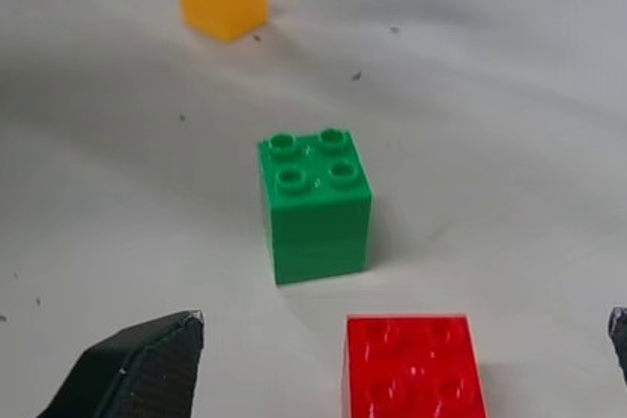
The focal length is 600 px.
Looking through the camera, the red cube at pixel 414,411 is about 13.2 centimetres away.
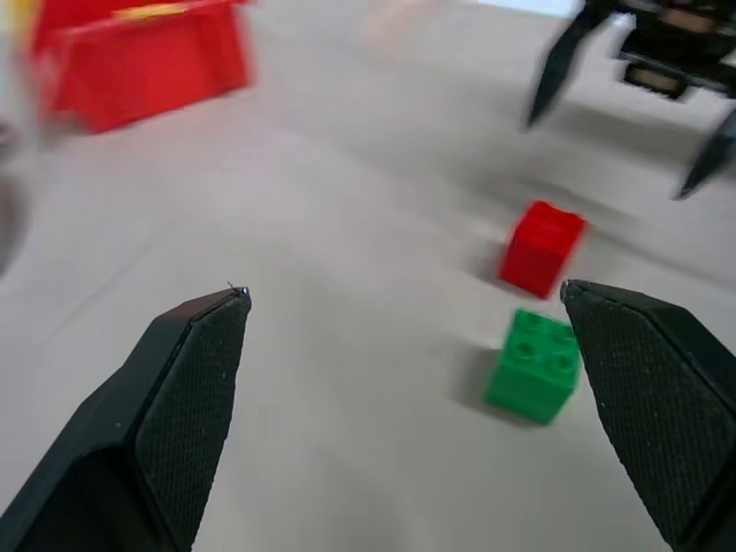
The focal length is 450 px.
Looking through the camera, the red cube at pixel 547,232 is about 22.4 centimetres away.
